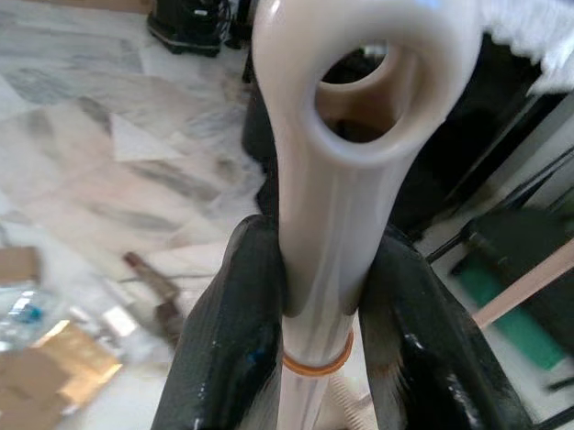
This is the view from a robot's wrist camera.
Please report how much more distance separates the camera from the surface at (136, 186) than from the surface at (5, 258).
1: 10.2 inches
2: 2.5 inches
3: 5.0 inches
1
In three-dimensional space, how far apart are the surface at (179, 300) and the surface at (45, 386)?
1: 5.5 inches
2: 11.4 inches
3: 23.7 inches
2
How far back from the lens is the surface at (9, 229)?
1: 116.1 inches
2: 17.6 inches
3: 32.9 inches
4: 61.8 inches
3
I'm checking: the surface at (44, 196) further than 90 inches from the camera?
1: Yes
2: No
2
depth of the surface at (179, 300) relative to the surface at (45, 386), how much more
1: 12.4 inches
2: 8.6 inches
3: 17.9 inches
2
I'd like the distance from the camera to the surface at (28, 359).
1: 25.7 inches
2: 37.4 inches
3: 17.7 inches
4: 12.2 inches
1
